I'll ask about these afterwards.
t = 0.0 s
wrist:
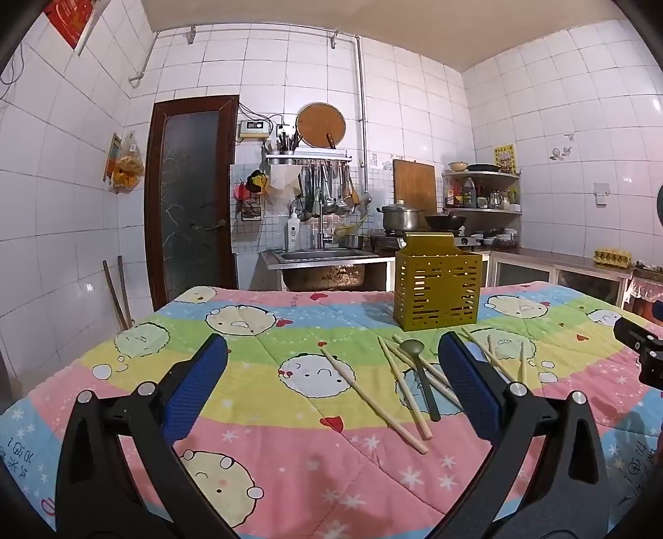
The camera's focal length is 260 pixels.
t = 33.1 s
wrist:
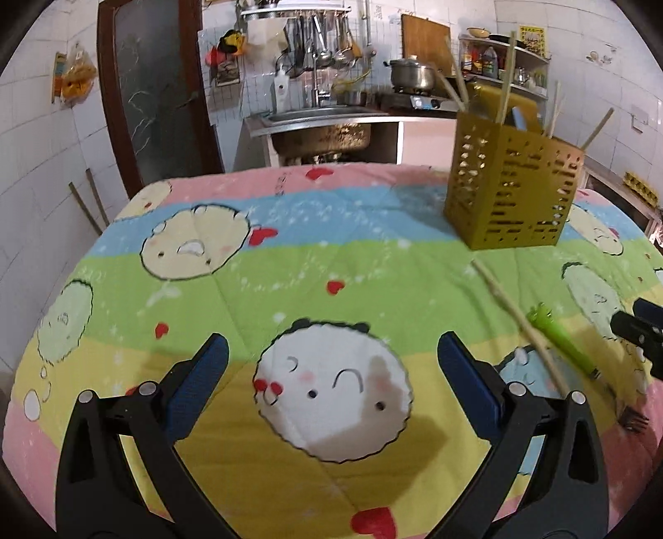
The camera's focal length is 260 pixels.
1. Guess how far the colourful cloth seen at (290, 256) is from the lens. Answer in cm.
about 22.9 cm
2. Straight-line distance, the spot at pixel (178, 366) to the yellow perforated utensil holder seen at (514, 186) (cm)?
about 27.7 cm
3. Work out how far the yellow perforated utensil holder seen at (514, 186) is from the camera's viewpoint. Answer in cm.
about 18.9 cm
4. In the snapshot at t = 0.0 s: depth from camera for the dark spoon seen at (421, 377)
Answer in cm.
about 27.0 cm
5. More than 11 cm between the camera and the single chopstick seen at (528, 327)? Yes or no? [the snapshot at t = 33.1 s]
yes
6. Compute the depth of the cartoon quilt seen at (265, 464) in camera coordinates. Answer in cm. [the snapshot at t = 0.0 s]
about 15.3 cm
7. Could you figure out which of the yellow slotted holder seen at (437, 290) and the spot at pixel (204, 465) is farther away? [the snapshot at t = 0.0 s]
the yellow slotted holder seen at (437, 290)
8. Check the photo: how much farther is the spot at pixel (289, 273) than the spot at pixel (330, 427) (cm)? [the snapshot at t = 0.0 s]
about 109.3 cm
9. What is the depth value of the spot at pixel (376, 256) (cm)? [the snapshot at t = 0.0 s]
about 132.7 cm
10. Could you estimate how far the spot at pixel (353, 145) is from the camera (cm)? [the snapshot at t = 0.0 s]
about 178.1 cm
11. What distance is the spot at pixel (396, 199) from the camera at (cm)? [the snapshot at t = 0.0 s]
about 194.0 cm
